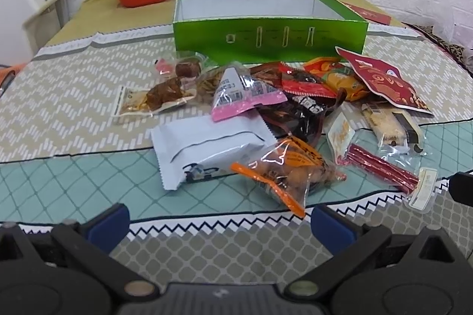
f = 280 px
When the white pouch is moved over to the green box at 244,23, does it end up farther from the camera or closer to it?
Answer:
farther
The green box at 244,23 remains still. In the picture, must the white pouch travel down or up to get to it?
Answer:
up
